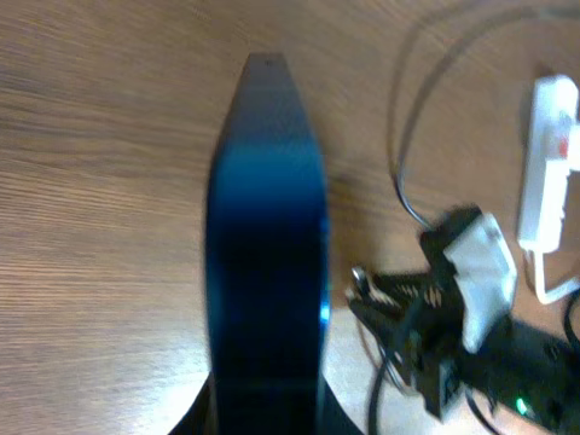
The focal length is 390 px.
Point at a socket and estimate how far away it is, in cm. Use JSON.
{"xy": [550, 158], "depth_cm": 45.8}
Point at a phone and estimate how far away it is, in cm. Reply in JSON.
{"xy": [267, 243], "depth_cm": 5.3}
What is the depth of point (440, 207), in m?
0.40
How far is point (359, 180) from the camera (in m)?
0.33
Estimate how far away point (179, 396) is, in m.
0.27
